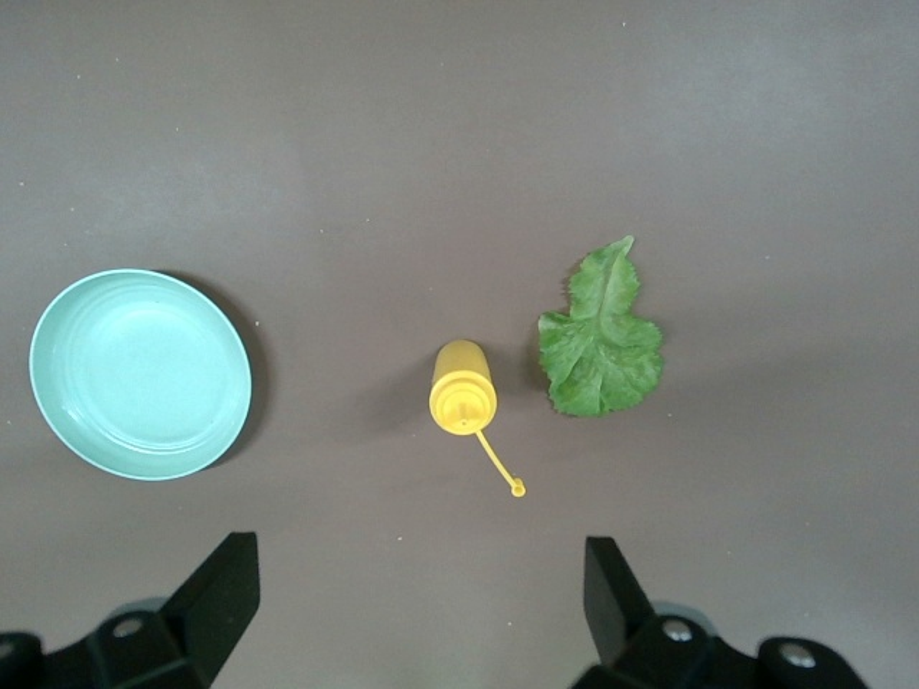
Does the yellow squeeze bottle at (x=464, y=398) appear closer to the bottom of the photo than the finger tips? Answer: no
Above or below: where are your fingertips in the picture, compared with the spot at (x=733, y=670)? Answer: above
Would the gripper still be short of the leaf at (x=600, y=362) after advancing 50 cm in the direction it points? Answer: no
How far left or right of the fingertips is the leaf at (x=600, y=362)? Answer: 14.3 cm right
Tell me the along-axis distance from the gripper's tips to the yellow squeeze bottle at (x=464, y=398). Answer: 21.8 cm
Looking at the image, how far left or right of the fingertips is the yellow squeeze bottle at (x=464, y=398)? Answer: 1.4 cm right
